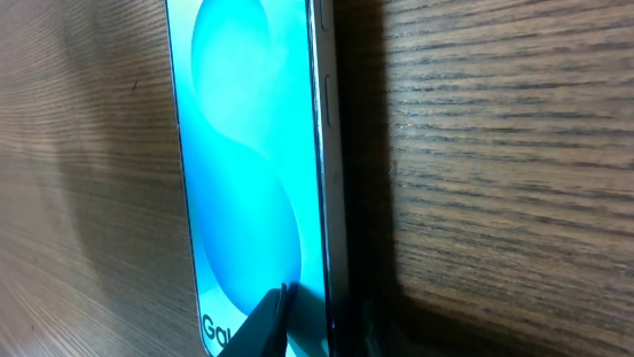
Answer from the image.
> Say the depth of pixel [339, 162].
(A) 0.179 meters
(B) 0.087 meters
B
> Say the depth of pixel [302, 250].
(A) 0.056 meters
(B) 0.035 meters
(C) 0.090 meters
C
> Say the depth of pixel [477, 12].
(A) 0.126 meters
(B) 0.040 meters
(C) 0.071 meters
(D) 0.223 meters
C
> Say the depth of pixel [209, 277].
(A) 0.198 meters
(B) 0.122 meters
B
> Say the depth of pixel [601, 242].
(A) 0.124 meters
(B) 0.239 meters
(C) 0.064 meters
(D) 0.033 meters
C
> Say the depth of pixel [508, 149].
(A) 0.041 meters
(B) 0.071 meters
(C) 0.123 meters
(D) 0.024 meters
B
